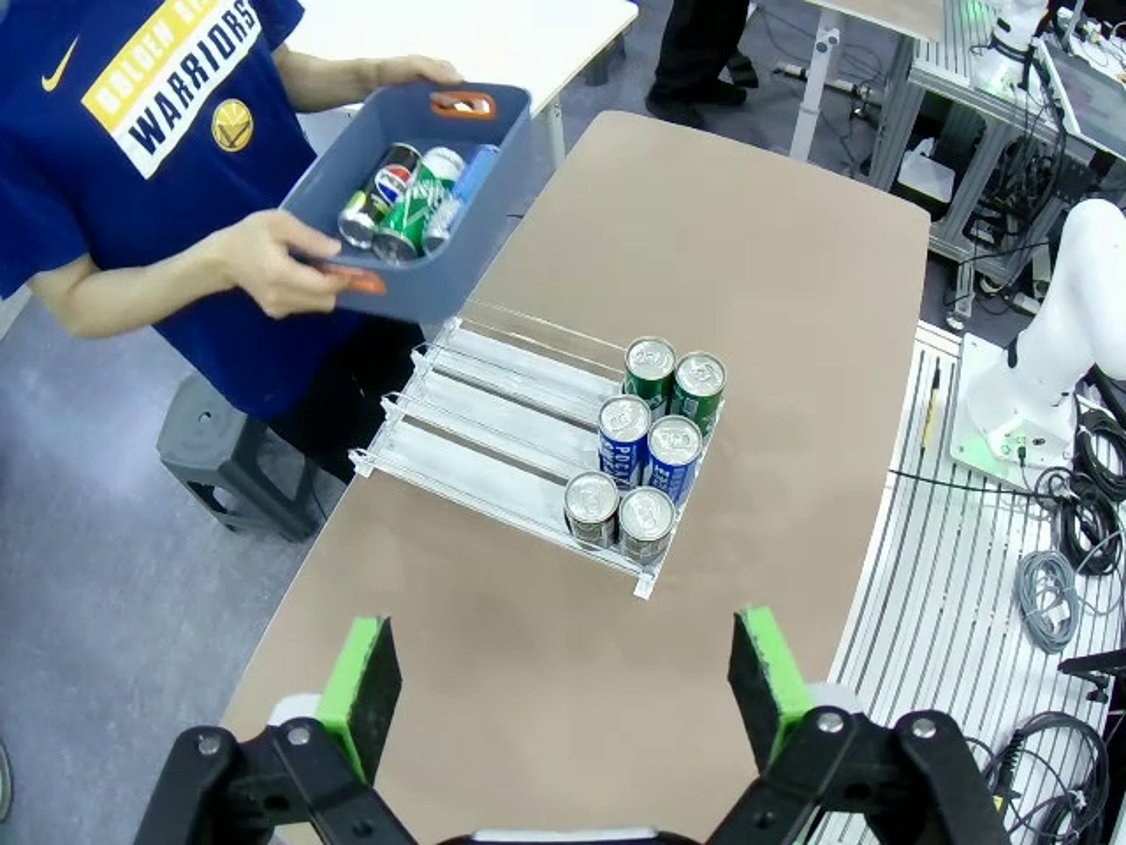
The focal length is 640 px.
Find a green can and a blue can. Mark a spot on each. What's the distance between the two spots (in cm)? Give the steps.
Green can: at (701, 377), depth ~ 61.3 cm
Blue can: at (623, 418), depth ~ 60.1 cm
Difference in the image plane ~ 8.8 cm
Depth difference = 61.3 - 60.1 = 1.2 cm
Straight-line distance = sqrt(difference in the image plane**2 + depth difference**2) = sqrt(8.8**2 + 1.2**2) = 8.9 cm
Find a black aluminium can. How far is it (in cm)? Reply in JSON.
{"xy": [358, 224], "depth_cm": 57.9}
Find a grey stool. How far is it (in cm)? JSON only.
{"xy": [208, 444], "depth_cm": 132.2}
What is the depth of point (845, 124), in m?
2.31
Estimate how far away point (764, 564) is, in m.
0.67
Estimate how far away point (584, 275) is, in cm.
85.3
